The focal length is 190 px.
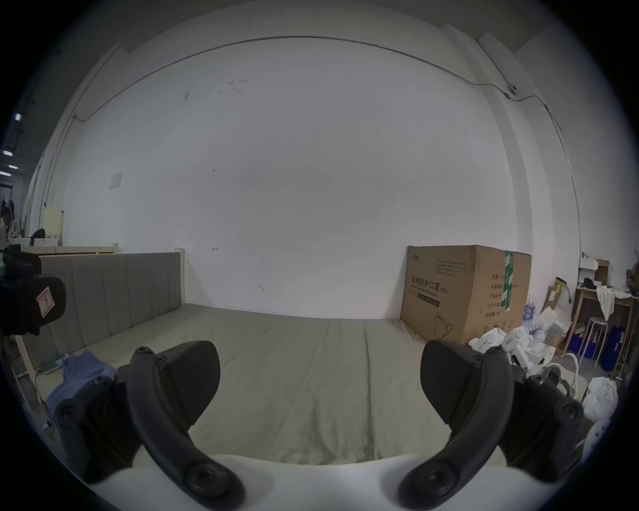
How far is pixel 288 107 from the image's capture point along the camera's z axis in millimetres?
1105

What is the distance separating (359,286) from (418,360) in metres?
0.601

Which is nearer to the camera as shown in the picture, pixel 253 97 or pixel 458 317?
pixel 458 317

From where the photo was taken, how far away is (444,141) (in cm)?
110.8

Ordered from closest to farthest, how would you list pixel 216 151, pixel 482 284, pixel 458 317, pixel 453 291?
pixel 482 284 < pixel 458 317 < pixel 453 291 < pixel 216 151

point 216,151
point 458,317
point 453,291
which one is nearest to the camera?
point 458,317

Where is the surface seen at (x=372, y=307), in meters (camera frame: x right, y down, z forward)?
(0.348, 0.335, 1.173)

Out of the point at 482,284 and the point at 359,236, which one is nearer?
the point at 482,284

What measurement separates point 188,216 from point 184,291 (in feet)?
1.723

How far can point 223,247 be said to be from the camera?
1119 mm

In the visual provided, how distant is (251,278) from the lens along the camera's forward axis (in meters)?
1.134

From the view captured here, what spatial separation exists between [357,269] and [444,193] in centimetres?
86.2

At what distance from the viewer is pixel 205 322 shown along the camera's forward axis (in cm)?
85.1

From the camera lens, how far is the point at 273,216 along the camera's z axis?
112.8 centimetres

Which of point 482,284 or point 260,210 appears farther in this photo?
point 260,210

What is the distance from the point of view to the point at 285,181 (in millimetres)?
1123

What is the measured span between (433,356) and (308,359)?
68.0 centimetres

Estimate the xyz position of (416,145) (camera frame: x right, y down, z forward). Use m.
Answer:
(0.718, -0.815, 1.119)

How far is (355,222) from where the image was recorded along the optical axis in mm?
1146

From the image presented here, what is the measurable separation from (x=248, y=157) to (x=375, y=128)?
2.994 feet

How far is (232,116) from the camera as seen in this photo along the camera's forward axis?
1089 millimetres

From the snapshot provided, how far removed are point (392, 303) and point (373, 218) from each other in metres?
0.576

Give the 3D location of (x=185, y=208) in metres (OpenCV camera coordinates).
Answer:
(-0.945, -0.335, 1.095)
